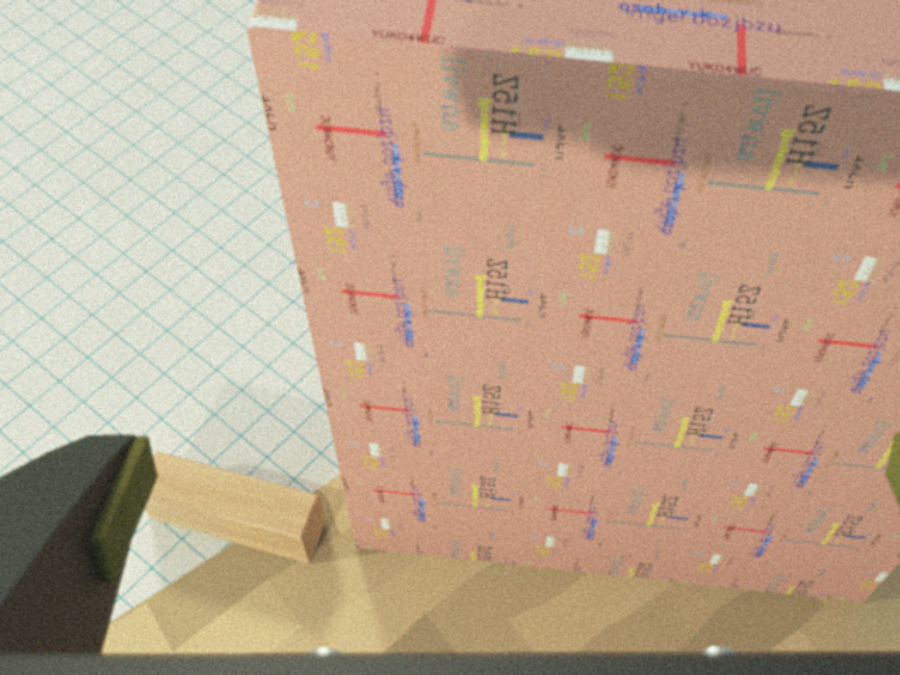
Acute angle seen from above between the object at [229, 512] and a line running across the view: 17°
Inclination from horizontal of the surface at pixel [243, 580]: 0°
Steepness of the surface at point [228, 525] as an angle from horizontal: 89°
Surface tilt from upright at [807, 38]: 90°
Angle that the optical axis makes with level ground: 58°
